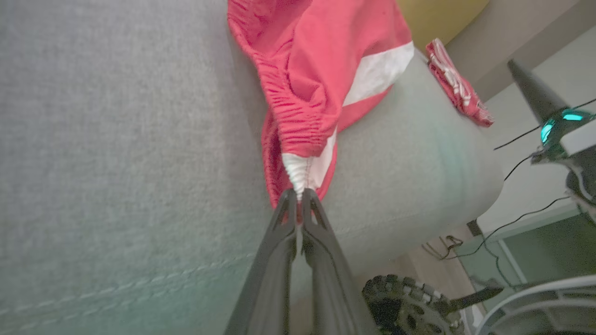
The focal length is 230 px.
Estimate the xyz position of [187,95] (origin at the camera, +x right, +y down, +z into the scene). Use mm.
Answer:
(-62, -47, 128)

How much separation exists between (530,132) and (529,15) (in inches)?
16.64

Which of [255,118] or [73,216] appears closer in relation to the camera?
[73,216]

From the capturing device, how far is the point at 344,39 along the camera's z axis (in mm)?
166

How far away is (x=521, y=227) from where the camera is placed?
75.0 cm

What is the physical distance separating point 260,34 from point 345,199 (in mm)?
138

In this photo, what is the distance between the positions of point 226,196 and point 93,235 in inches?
2.19

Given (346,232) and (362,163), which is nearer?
(346,232)

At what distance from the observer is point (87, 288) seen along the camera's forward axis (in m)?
0.08

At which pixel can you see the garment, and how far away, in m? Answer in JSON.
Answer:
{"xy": [326, 69], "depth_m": 0.144}

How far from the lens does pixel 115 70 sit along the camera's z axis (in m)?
0.11

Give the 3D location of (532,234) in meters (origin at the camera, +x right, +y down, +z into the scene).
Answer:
(0.790, 0.192, 0.728)

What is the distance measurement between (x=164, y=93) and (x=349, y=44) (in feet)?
0.44

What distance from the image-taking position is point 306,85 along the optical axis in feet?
0.45

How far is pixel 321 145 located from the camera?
12.0 centimetres

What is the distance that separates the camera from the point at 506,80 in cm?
84.5

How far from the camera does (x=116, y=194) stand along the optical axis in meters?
0.09

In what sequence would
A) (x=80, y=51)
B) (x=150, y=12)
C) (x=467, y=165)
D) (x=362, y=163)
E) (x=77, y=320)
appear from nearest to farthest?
1. (x=77, y=320)
2. (x=80, y=51)
3. (x=150, y=12)
4. (x=362, y=163)
5. (x=467, y=165)
